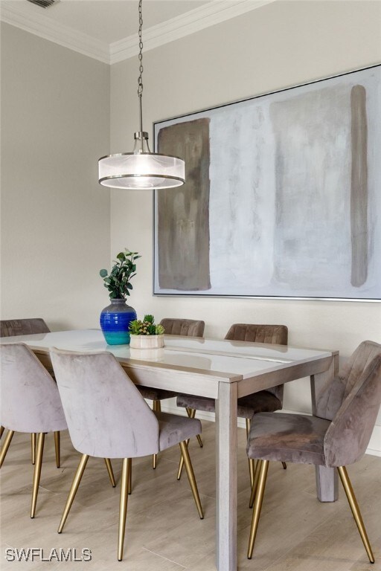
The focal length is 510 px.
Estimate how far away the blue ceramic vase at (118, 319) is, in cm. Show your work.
Edge pixels: (118, 299), (118, 345)
Physical span ≈ 24.6 cm
Span in the image = 345 − 299 = 46 px
Depth = focal length × physical span ÷ span in the image = 510 × 24.6 ÷ 46 = 272.7 cm
